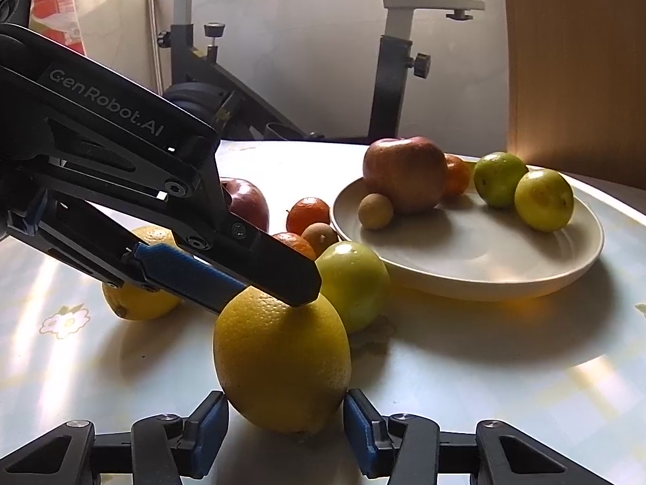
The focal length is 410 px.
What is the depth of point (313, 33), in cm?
100.1
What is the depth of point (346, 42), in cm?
97.5
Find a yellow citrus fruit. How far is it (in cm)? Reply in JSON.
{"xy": [283, 363], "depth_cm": 12.3}
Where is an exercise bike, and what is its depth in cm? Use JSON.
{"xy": [207, 57], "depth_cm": 91.1}
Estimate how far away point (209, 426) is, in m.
0.110
